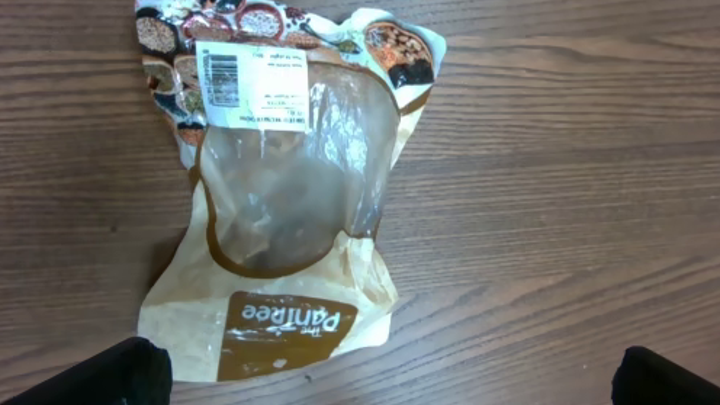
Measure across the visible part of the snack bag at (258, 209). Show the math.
Actual span: about 20.8 cm
Edges: (230, 379), (293, 7)
Span in the image = sqrt((293 - 230)^2 + (379 - 7)^2) = 377 px
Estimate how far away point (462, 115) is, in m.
0.297
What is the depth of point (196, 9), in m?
0.204
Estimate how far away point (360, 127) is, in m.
0.239
